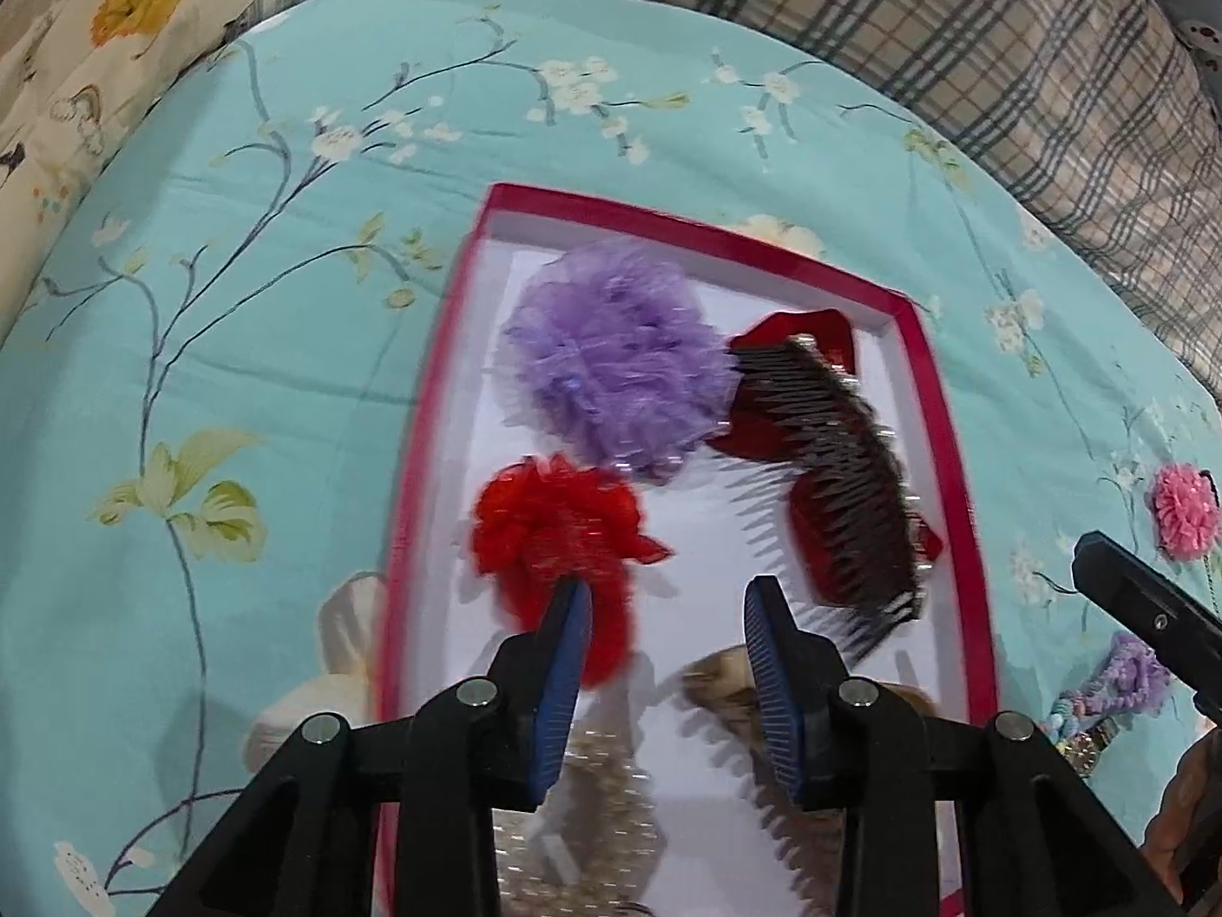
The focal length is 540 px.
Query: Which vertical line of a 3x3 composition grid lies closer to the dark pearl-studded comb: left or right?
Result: Right.
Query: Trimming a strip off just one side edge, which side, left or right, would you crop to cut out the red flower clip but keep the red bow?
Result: Left.
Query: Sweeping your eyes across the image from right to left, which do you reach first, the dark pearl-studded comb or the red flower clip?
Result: The dark pearl-studded comb.
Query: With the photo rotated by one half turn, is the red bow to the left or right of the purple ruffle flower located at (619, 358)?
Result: Left.
